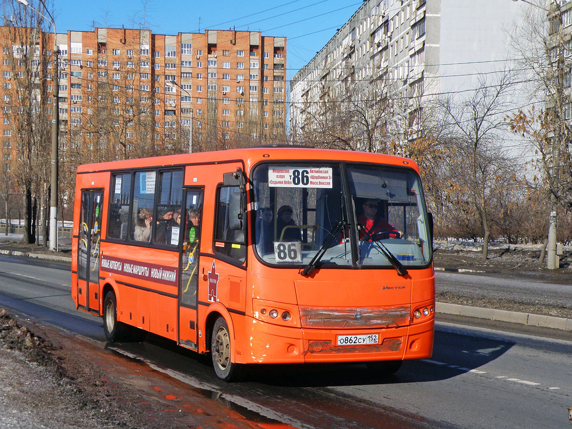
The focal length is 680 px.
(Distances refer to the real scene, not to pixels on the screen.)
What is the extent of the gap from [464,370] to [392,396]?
1780mm

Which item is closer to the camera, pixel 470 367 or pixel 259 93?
pixel 470 367

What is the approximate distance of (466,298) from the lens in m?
15.3

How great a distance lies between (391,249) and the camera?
7.30m

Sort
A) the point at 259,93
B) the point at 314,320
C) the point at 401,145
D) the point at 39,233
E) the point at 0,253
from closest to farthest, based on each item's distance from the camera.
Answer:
the point at 314,320 < the point at 401,145 < the point at 0,253 < the point at 39,233 < the point at 259,93

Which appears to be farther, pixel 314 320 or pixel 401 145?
pixel 401 145

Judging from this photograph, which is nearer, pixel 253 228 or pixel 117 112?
pixel 253 228

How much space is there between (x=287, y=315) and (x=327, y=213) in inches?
46.0

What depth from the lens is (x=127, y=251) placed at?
9.84 metres

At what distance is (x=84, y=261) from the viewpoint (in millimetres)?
11457

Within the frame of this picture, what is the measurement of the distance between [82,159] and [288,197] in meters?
38.4

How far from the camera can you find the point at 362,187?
24.2 ft

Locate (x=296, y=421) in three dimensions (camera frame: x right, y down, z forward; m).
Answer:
(0.09, 1.79, 5.86)

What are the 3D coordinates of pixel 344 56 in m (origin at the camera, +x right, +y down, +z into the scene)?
(6.83, -18.34, 78.38)

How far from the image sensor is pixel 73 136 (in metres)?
43.9

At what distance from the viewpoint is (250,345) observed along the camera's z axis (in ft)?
22.3

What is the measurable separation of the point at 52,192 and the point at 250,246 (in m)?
26.6

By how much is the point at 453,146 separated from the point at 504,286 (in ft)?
40.8

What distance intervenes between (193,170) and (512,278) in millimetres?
18222

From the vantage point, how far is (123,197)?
10294 mm

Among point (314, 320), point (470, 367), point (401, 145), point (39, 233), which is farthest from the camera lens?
point (39, 233)

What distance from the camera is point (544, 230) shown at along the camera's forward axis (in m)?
33.6

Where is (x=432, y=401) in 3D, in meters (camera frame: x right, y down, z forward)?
(1.44, 1.83, 6.65)
